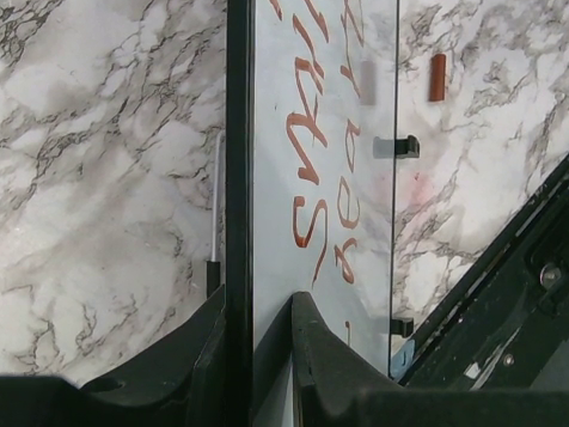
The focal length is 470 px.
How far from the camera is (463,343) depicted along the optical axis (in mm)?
447

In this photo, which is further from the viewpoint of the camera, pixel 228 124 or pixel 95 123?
pixel 95 123

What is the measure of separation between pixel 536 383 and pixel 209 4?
477mm

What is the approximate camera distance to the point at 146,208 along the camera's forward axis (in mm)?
328

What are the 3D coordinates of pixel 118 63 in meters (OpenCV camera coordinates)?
(-0.112, -0.101, 0.322)

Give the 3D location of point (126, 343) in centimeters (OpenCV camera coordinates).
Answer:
(-11.1, 9.2, 32.2)

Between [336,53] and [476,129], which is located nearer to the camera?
[336,53]

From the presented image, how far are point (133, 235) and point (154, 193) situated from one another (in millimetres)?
33

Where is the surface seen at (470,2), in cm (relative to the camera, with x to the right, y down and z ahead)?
(17.2, -19.4, 44.5)

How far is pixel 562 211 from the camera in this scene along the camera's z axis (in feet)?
1.608

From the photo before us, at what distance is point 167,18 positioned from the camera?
1.097ft

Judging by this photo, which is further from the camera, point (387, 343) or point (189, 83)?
point (387, 343)

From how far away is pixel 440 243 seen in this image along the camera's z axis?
1.420 ft

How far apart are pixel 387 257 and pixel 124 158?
20.6 centimetres

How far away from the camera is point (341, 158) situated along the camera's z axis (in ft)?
0.664

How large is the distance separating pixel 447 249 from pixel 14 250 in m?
0.355

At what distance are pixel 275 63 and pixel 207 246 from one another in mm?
235

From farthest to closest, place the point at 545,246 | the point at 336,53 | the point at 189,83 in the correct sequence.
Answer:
the point at 545,246, the point at 189,83, the point at 336,53

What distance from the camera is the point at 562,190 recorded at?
494mm

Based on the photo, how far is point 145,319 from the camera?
32.7cm

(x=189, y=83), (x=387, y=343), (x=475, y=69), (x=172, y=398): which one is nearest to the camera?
(x=172, y=398)

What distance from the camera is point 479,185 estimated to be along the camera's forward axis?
451 mm

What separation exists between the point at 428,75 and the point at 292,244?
33.9cm
